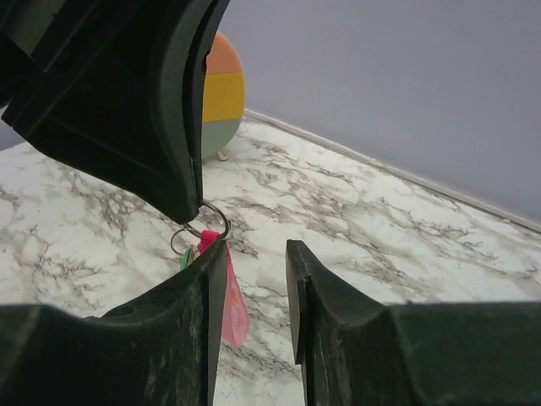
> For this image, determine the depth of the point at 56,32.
Around 8 cm
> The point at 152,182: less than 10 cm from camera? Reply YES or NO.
NO
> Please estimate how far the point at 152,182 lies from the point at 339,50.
Around 58 cm
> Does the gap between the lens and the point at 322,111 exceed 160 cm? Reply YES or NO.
NO
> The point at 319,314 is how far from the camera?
Around 7 cm
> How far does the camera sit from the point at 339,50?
Around 63 cm
